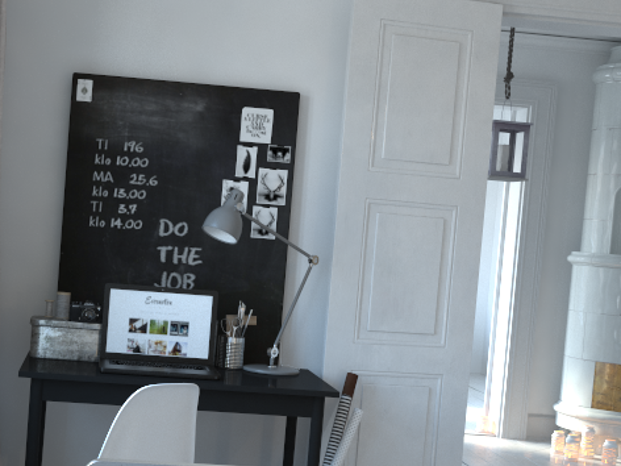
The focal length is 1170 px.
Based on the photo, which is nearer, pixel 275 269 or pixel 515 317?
pixel 275 269

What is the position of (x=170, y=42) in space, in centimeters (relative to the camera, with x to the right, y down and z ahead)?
(-59, -80, 489)

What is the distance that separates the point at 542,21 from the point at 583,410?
354 cm

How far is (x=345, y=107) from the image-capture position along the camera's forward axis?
485 cm

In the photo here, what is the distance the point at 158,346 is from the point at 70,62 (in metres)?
1.26

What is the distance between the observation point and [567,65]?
8408 millimetres

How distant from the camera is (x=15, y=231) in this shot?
478 cm

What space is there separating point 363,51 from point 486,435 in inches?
166

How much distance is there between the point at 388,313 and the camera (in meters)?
4.94

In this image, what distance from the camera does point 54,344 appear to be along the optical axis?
4.46m

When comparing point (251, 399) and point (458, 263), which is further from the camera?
point (458, 263)

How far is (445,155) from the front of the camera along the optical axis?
500cm

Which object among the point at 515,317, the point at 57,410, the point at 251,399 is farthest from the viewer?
the point at 515,317

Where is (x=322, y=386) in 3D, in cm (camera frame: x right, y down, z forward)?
(5, 57, 436)

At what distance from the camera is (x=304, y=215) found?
5.00 metres

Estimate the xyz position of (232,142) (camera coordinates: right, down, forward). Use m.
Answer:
(-0.33, -0.38, 4.89)

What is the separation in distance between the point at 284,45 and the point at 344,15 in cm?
28

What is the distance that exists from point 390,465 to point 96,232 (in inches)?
62.2

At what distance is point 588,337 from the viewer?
7.97 meters

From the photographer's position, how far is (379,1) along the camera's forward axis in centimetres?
489

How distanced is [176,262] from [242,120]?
654 mm

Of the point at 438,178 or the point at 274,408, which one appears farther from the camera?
the point at 438,178

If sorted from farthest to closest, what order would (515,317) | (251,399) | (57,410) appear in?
1. (515,317)
2. (57,410)
3. (251,399)
